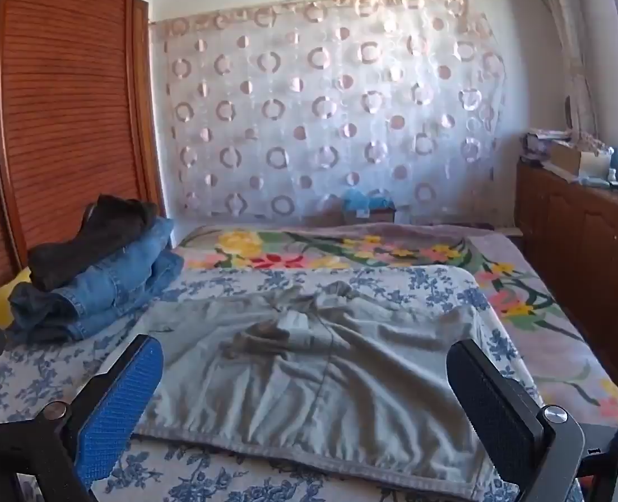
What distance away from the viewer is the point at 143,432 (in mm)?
247

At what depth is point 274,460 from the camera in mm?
236

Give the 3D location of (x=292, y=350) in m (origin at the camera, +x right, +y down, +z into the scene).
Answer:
(-0.017, 0.105, 0.354)

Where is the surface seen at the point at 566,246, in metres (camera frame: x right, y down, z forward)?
(1.286, -0.009, 1.375)

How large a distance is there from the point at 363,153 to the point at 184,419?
2013 millimetres

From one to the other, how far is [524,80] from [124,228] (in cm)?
233.0

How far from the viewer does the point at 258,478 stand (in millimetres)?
219

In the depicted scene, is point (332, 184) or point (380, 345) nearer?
point (380, 345)

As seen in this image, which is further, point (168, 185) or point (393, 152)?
point (168, 185)

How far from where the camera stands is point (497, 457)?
0.223ft

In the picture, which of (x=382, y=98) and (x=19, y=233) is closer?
(x=19, y=233)

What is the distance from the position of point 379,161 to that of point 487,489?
81.01 inches

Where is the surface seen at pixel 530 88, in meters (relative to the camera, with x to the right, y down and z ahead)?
(1.442, -1.035, 1.712)

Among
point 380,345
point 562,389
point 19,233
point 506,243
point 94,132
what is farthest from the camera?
point 506,243

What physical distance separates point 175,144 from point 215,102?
42.4cm

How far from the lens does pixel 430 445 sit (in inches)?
8.97

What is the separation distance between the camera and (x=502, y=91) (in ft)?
5.738

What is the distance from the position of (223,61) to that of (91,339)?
2087mm

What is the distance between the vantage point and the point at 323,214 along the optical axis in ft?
7.357

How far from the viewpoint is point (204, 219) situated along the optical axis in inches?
93.98

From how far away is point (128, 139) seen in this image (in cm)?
124.0

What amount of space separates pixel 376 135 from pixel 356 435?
2.005 meters

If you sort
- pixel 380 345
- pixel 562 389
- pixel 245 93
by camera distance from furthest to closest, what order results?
pixel 245 93 → pixel 562 389 → pixel 380 345
